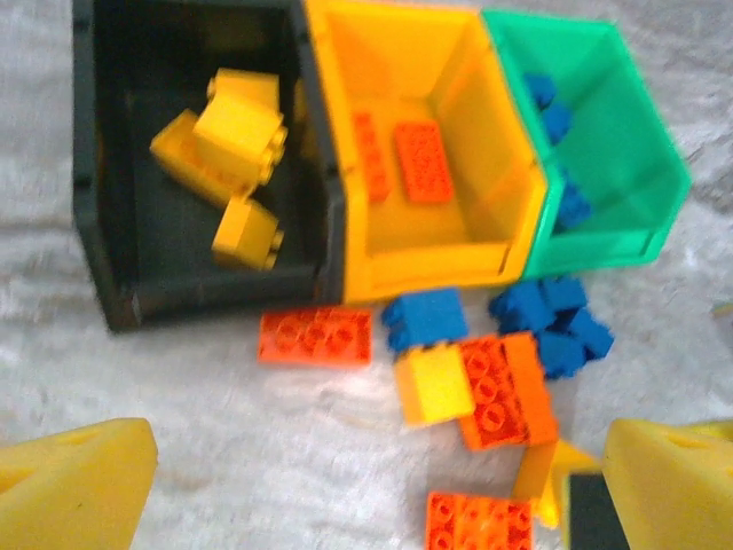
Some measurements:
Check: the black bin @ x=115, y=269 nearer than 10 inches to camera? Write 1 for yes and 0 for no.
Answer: 1
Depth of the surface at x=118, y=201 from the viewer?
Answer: That's 9.1 inches.
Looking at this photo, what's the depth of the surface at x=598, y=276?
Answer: 13.9 inches.
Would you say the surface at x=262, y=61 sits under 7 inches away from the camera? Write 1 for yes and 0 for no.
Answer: 0
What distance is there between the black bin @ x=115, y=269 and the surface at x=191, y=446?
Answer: It comes to 4.0 inches.
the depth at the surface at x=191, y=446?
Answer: Estimated at 9.4 inches.
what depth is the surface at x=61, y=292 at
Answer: Estimated at 9.7 inches.
